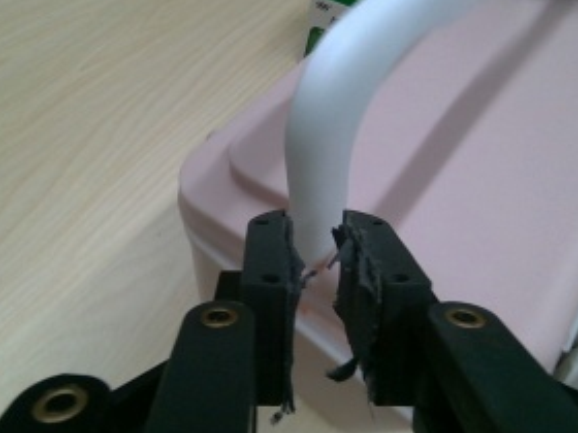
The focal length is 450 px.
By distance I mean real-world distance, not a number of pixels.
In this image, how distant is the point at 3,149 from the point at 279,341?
0.356 m

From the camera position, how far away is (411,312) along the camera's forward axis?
3.09 inches

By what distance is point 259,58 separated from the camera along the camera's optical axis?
0.434 m

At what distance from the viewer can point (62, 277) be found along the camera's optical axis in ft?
1.000

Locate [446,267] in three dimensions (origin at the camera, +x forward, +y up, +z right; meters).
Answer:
(0.168, -0.019, 0.059)

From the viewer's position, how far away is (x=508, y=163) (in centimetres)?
19.5

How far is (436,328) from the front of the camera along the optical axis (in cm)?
6.9

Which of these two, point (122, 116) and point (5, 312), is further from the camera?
point (122, 116)

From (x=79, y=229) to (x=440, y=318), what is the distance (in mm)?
309

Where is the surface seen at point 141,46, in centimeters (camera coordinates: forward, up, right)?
(41.9, 16.0, -13.9)

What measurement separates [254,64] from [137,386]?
1.319 feet

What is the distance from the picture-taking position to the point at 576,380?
0.369 m

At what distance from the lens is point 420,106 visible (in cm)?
21.0

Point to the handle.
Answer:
(325, 176)

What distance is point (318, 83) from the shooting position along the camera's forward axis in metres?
0.081

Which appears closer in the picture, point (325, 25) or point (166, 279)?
point (166, 279)

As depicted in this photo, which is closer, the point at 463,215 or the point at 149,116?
the point at 463,215

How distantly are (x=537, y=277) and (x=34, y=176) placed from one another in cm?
33.9
